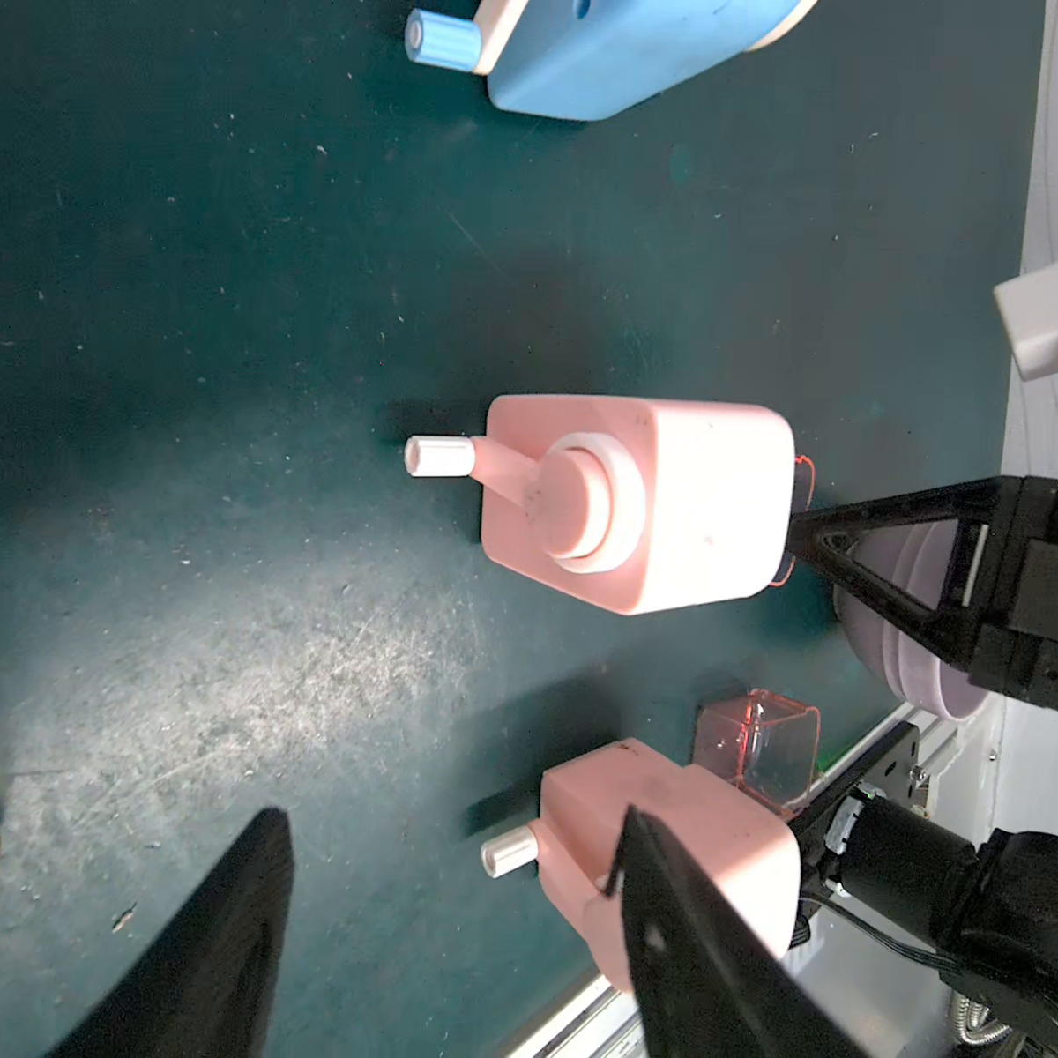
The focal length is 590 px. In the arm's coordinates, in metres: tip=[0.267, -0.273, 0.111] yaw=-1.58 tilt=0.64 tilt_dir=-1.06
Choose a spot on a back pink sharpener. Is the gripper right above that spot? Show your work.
Back pink sharpener: pixel (637, 494)
Where the gripper would land: (276, 648)
Error right in the image ≈ 0.071 m
Error up in the image ≈ 0.047 m
Image right, in the arm's axes = (cos(yaw), sin(yaw)) = (cos(-1.58), sin(-1.58)) = (-0.009, -1.000)
Image up, in the arm's axes = (-sin(yaw), cos(yaw)) = (1.000, -0.009)
Move = error right × image right + error up × image up = 0.071 × (-0.009, -1.000) + 0.047 × (1.000, -0.009) = (0.046, -0.071) m
Goal = tip + move = (0.267, -0.273) + (0.046, -0.071) = (0.313, -0.344) m
Length of the move = √(0.046² + (-0.071)²) = 0.085 m
Lined up (within 0.02 m)? 0.085 ≥ 0.02, so no
